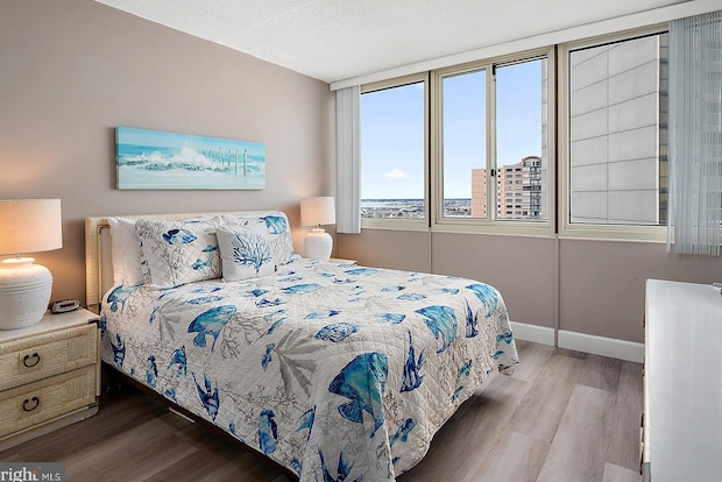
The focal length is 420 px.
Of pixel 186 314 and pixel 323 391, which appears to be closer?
pixel 323 391

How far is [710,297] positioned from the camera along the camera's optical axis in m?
2.02

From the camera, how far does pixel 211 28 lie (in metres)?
3.10

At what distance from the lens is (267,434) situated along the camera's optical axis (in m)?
1.67

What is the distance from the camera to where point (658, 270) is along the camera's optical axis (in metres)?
2.99

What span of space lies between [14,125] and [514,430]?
3255mm

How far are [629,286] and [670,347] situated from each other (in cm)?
209

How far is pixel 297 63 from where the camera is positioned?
392 centimetres

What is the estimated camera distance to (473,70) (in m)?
3.81

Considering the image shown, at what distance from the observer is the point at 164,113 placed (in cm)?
308

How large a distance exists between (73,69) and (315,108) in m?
2.27

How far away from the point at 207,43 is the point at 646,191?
141 inches

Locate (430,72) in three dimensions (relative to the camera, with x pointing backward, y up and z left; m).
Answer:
(-4.00, 1.62, -0.67)

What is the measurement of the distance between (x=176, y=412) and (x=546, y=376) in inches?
93.5

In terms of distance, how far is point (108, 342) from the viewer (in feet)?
8.29

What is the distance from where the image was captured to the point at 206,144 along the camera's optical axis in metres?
3.32

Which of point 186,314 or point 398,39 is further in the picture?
point 398,39

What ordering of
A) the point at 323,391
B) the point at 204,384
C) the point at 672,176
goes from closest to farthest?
1. the point at 323,391
2. the point at 204,384
3. the point at 672,176

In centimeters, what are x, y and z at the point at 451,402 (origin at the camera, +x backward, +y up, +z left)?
(-200, -77, -43)

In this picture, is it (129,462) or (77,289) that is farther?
(77,289)

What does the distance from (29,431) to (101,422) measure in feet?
1.05

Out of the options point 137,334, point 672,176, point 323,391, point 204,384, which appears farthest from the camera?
point 672,176

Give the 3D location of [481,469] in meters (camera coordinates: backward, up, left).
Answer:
(-1.88, -1.03, -0.54)
